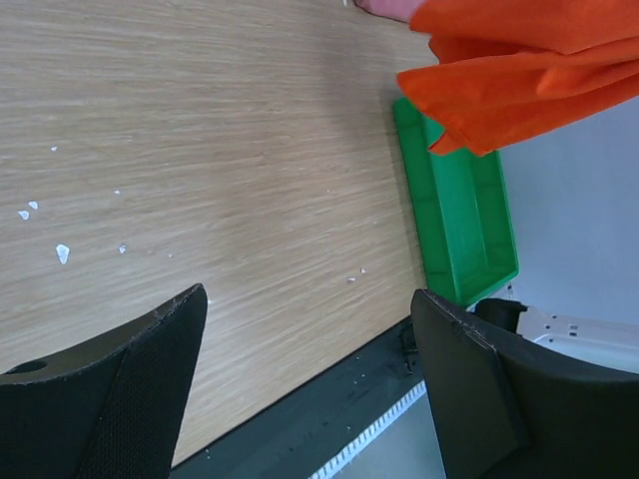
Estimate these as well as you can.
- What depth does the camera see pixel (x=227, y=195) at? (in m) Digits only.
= 0.437
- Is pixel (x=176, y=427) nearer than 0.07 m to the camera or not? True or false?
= False.
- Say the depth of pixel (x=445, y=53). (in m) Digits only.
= 0.418
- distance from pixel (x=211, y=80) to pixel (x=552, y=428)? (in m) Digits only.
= 0.458
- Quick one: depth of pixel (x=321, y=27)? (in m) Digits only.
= 0.560
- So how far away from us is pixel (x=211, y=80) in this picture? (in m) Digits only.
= 0.436
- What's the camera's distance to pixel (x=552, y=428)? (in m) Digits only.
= 0.061
